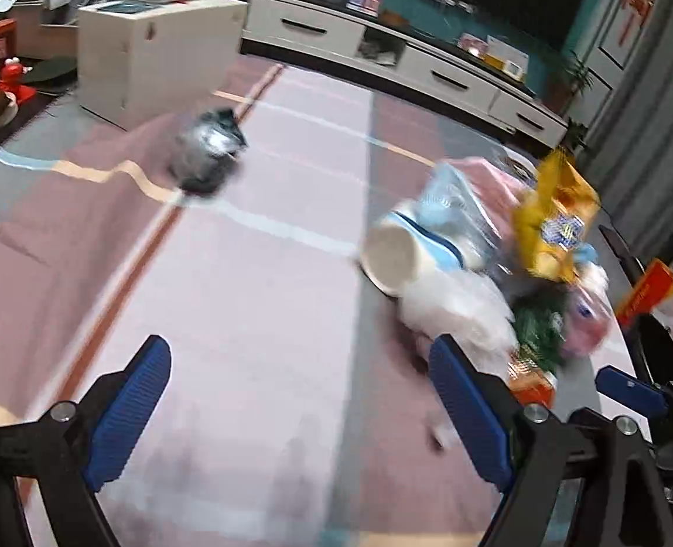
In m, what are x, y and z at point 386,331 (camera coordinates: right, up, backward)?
(0.035, -0.041, -0.250)

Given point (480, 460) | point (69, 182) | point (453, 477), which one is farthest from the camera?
point (69, 182)

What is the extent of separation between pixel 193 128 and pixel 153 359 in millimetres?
214

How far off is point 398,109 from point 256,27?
1.445 meters

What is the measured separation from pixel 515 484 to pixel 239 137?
0.294 meters

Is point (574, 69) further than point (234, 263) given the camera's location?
Yes

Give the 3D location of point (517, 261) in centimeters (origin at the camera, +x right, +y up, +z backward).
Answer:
(14.7, 0.7, -26.5)

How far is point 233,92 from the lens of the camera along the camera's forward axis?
1.317ft

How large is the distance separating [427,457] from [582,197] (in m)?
0.244

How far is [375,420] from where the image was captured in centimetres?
20.5

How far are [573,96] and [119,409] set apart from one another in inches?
111.23

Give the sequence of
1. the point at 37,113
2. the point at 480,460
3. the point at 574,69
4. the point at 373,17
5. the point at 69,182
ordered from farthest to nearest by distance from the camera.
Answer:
the point at 574,69, the point at 373,17, the point at 37,113, the point at 69,182, the point at 480,460

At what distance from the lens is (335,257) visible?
278 millimetres

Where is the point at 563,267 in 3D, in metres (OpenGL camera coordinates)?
(0.180, 0.000, -0.244)

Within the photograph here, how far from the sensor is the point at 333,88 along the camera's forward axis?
1.673 feet

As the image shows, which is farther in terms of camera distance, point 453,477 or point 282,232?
point 282,232

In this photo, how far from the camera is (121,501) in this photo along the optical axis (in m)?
0.125

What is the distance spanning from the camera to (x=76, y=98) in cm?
28.4

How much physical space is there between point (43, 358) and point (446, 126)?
627 mm

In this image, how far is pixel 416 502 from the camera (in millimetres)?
177

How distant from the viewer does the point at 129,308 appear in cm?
19.1

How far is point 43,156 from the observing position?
22.9cm

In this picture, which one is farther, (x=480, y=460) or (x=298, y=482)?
(x=298, y=482)
